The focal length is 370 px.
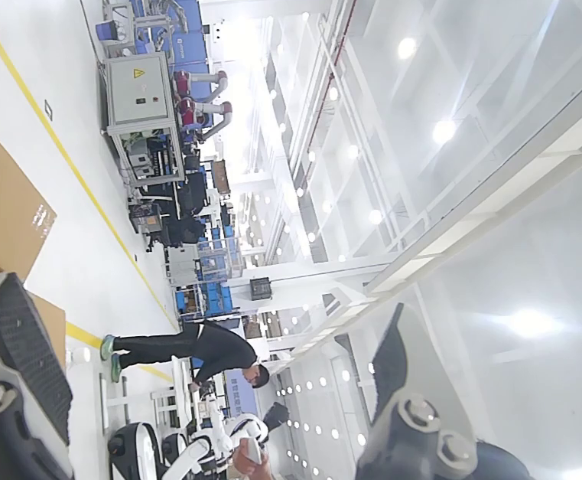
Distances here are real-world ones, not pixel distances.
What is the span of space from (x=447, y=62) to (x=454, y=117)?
0.63m

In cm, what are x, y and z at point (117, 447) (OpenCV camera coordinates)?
(-117.3, 141.8, 218.3)

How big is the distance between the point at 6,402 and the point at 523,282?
14.410 feet

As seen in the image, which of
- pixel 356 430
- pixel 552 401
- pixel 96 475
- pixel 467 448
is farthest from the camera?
pixel 356 430

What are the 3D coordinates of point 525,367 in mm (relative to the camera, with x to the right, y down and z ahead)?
(2312, 1252, 3822)

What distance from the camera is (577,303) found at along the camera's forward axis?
3.23 metres

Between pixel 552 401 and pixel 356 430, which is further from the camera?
pixel 356 430

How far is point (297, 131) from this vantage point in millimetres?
7573

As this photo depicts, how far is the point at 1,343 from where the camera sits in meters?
0.08

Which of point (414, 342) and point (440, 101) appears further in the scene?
point (440, 101)

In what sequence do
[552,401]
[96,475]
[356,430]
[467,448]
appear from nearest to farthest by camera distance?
[467,448] < [96,475] < [552,401] < [356,430]

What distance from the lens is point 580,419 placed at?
322.9 centimetres

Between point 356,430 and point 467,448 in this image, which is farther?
point 356,430

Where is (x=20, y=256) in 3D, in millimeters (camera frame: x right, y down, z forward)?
(-329, 16, 396)

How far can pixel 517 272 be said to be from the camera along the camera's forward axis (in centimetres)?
390.4

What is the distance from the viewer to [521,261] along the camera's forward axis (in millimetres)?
3846

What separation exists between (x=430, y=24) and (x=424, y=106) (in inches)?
35.30

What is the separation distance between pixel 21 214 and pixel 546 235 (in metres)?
4.11

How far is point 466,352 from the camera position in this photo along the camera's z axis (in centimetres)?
450.8

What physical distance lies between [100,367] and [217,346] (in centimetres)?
86.5

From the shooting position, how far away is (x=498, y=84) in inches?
152.66

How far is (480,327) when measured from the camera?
4344 millimetres

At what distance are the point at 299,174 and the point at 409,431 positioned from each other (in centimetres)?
797.0
